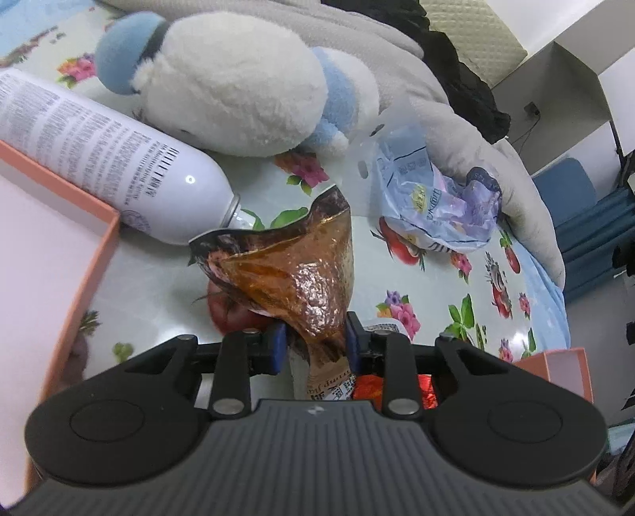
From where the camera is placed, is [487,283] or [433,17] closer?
[487,283]

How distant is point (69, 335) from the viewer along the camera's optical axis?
0.104m

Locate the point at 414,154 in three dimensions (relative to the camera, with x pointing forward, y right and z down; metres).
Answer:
(0.331, 0.117, -0.114)

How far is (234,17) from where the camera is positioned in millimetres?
147

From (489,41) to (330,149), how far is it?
5.773ft

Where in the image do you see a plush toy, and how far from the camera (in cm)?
(237,87), 14.7 cm

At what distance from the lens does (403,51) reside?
1.345 feet

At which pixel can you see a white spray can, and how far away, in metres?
(118, 158), 0.126 metres

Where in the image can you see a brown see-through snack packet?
[293,273]

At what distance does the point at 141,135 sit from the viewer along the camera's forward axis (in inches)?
5.32

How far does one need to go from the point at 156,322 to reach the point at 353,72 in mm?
255

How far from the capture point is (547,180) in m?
1.384

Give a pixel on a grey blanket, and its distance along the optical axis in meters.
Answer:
(456, 131), 0.430 meters

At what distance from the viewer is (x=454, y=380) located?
7.0 centimetres

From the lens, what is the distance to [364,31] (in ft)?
1.203

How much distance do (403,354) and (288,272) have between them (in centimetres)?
7.0

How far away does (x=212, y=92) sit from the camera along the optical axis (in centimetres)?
14.4

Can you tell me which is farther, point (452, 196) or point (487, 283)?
point (487, 283)

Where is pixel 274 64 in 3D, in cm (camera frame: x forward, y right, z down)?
(15.6, -2.6, -11.4)

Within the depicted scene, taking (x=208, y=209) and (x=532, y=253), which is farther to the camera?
(x=532, y=253)

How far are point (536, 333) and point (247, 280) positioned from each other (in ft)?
2.085
